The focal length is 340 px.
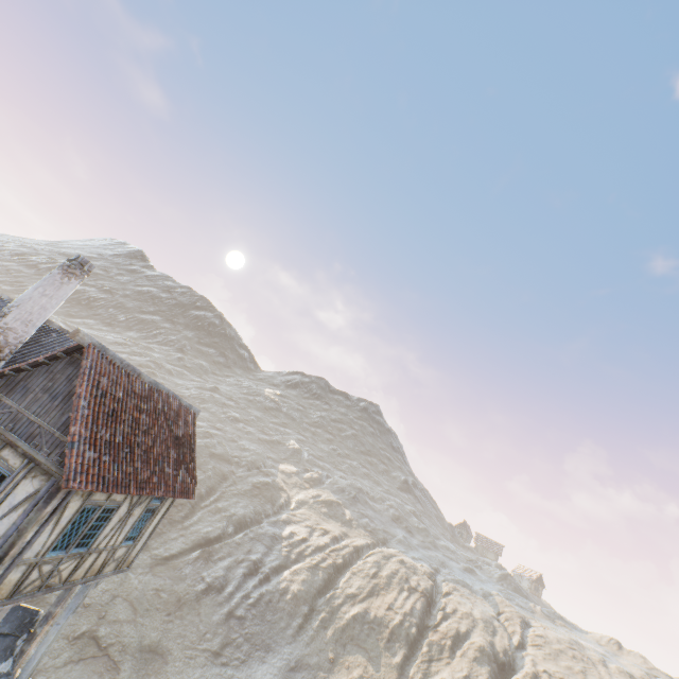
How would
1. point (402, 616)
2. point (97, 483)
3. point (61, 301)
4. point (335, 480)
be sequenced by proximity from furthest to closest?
point (335, 480) → point (402, 616) → point (61, 301) → point (97, 483)

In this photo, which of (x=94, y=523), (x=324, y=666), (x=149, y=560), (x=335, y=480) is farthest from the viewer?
(x=335, y=480)

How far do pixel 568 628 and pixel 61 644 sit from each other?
6152cm

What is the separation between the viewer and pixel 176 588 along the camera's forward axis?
27.0m

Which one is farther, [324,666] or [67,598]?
[324,666]

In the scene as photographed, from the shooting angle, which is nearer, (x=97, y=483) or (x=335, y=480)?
(x=97, y=483)

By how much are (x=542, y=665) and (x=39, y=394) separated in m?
47.0

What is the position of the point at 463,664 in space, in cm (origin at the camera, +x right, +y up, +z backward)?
(1061, -2793, -2916)

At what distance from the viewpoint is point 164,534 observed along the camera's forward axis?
3156cm

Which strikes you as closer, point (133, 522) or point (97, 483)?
point (97, 483)

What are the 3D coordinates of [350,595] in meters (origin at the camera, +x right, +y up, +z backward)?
(1.11, -25.45, -33.72)

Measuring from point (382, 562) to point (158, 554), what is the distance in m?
25.1

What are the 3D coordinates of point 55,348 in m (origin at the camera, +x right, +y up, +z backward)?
(-10.21, -0.32, -12.22)

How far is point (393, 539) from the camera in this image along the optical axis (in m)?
52.6

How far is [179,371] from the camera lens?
79.4 metres

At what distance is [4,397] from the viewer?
9.02 meters

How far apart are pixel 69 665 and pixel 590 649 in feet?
176

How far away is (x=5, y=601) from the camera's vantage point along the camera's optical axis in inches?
314

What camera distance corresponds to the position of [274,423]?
78125mm

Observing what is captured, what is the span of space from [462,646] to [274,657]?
17.9m

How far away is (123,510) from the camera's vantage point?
1083 centimetres

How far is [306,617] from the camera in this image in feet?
97.0

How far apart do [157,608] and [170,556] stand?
4898mm
